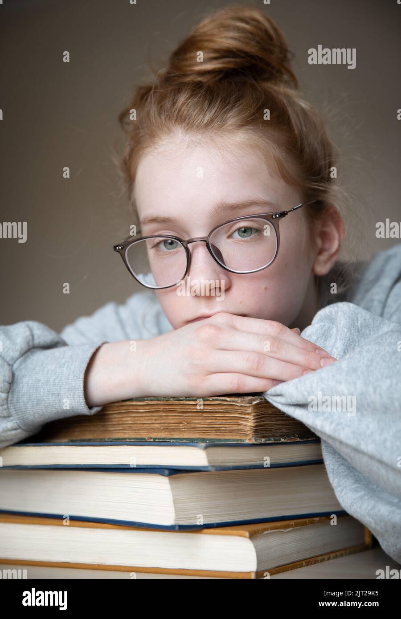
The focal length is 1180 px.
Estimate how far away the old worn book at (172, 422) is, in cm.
66.6
